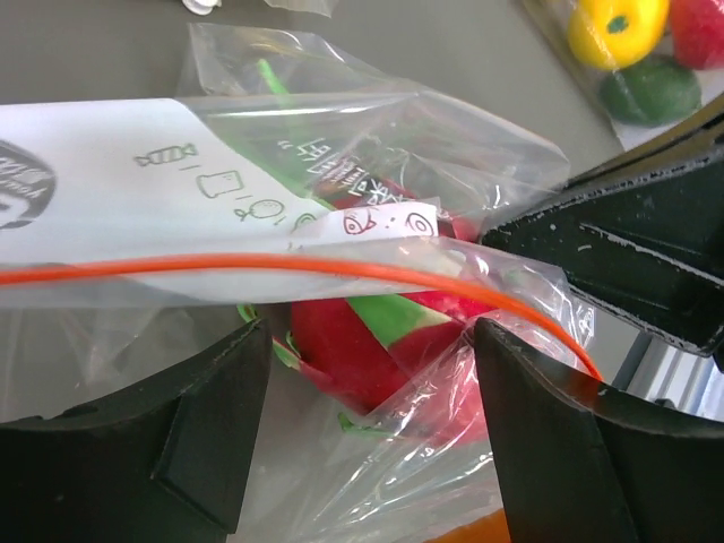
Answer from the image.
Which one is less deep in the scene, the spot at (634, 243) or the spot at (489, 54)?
the spot at (634, 243)
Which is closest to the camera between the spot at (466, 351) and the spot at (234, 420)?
the spot at (234, 420)
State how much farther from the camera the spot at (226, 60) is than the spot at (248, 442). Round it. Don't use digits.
ten centimetres
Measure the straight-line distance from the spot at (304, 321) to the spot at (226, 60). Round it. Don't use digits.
fourteen centimetres
